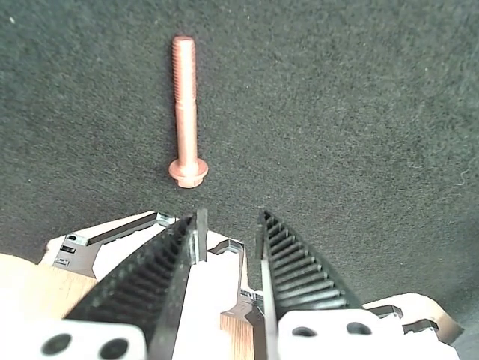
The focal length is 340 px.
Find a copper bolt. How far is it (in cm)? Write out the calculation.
Pixel: (185, 112)
Opposite edges: (188, 37), (188, 188)
Size in pixels = 188 - 37 = 151 px
Physical size: about 7.5 cm
Distance from the camera = focal length * physical size / size in pixels = 340 * 7.5 / 151 = 16.9 cm
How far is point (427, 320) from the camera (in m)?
0.27
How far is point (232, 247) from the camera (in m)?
0.23
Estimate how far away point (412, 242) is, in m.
0.22
